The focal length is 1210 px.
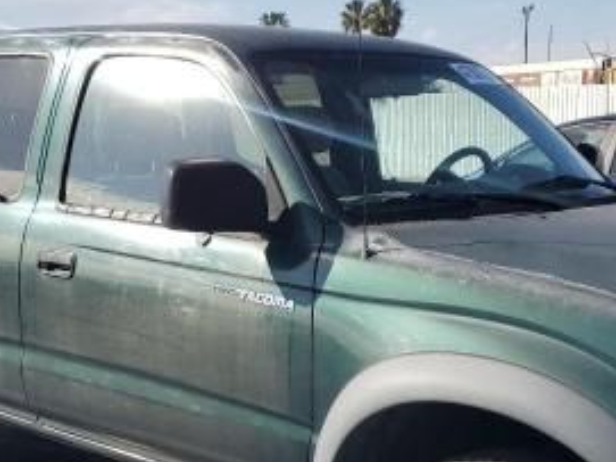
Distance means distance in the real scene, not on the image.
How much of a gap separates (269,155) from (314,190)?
196 millimetres

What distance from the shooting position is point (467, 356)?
2770 mm

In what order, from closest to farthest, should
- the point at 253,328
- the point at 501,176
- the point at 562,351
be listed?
the point at 562,351, the point at 253,328, the point at 501,176

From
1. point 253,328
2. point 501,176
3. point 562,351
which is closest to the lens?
point 562,351

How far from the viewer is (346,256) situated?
10.3 ft

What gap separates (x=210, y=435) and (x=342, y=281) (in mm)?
678

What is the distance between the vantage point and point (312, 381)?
10.3 feet

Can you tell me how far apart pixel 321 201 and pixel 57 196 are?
1078mm

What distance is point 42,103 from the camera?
415 cm

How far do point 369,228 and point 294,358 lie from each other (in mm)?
395

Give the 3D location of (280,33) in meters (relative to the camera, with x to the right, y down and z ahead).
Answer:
(-0.09, -0.64, 4.04)

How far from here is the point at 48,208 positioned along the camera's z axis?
3969mm

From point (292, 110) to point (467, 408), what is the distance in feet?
3.62

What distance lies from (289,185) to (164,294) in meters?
0.50

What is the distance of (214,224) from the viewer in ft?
10.3

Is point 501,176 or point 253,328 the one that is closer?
point 253,328

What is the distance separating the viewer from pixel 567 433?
2551 mm

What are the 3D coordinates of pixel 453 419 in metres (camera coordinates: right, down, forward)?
(0.36, 0.47, 3.00)

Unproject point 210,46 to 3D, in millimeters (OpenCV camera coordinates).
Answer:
(-292, -550, 3712)

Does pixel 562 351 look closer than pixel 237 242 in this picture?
Yes

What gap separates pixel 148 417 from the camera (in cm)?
362

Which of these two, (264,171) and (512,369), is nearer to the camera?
(512,369)

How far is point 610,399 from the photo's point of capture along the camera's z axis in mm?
2521
